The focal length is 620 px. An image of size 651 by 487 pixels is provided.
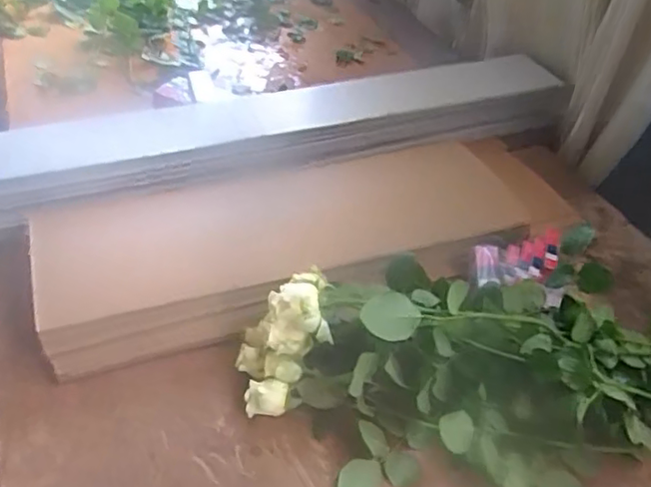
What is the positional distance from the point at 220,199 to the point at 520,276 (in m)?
0.424

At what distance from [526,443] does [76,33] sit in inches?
44.43

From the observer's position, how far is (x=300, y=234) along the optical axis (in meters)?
0.867

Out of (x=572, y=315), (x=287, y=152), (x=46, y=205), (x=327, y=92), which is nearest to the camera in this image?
(x=572, y=315)

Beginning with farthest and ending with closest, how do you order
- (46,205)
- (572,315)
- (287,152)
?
(287,152) > (46,205) > (572,315)

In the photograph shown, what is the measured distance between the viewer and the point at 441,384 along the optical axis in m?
0.667

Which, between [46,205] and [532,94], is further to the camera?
[532,94]

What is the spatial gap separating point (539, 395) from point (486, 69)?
2.229 ft

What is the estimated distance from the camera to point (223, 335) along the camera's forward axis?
0.718 m

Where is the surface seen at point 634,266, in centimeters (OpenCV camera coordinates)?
(44.2, 3.4, 88.4)

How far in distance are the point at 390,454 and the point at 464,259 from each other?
30.7cm

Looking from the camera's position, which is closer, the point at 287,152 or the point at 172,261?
the point at 172,261

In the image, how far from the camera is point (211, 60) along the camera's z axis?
1224 millimetres

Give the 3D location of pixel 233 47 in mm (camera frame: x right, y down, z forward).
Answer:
(-190, -403, 1269)

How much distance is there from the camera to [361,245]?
86.0cm

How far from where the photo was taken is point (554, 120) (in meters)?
1.124

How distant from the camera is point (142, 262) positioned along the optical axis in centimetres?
83.2

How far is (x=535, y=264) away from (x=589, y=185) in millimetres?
317

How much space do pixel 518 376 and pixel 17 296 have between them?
0.581m

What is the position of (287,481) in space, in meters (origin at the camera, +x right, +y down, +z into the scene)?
(-0.039, 0.239, 0.619)

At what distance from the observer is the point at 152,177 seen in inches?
33.89

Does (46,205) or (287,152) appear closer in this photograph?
(46,205)

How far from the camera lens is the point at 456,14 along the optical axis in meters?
1.360
